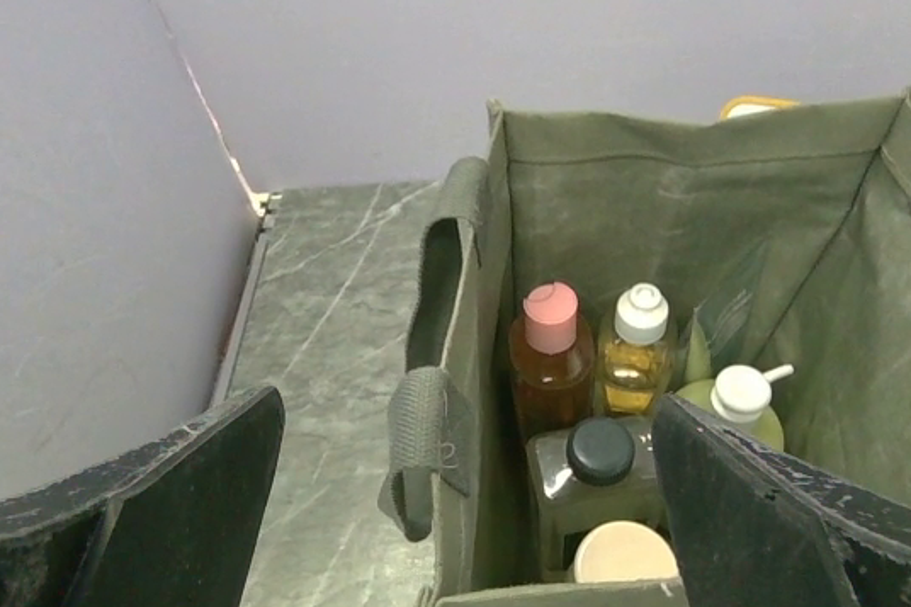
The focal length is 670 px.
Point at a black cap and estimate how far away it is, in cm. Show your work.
Location: (599, 444)
Edge pixels: (566, 452), (634, 452)
Span in the image = 634 - 566 = 68 px
Real span: about 3.5 cm
Distance = focal length * real span / span in the image = 670 * 3.5 / 68 = 34.5 cm
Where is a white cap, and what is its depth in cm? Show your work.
Location: (639, 306)
Edge pixels: (642, 283), (642, 344)
Span in the image = 344 - 283 = 61 px
Real span: about 3.7 cm
Distance = focal length * real span / span in the image = 670 * 3.7 / 61 = 40.6 cm
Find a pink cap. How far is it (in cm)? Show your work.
Location: (549, 306)
Edge pixels: (550, 284), (550, 354)
Span in the image = 354 - 284 = 70 px
Real span: about 4.1 cm
Distance = focal length * real span / span in the image = 670 * 4.1 / 70 = 39.2 cm
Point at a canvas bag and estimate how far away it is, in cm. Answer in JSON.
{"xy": [867, 238], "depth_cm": 33.7}
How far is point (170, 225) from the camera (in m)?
0.59
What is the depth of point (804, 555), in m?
0.08
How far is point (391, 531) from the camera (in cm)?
51.4
